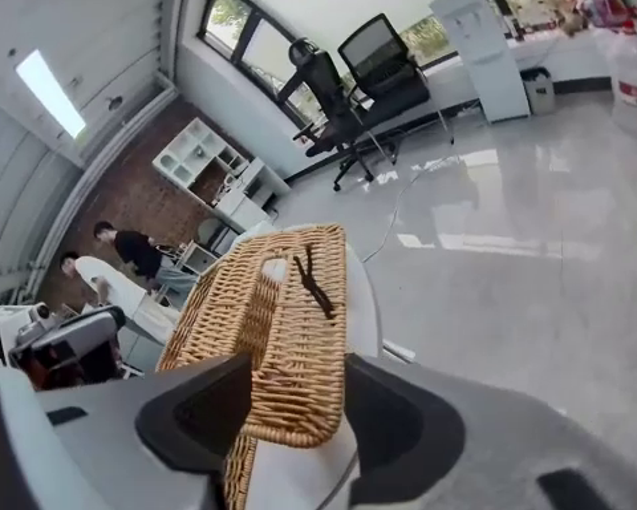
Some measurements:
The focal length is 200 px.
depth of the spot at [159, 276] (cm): 187
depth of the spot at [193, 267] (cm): 262
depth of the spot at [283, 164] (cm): 307
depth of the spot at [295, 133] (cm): 257
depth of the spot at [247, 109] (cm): 229
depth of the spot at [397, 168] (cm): 147
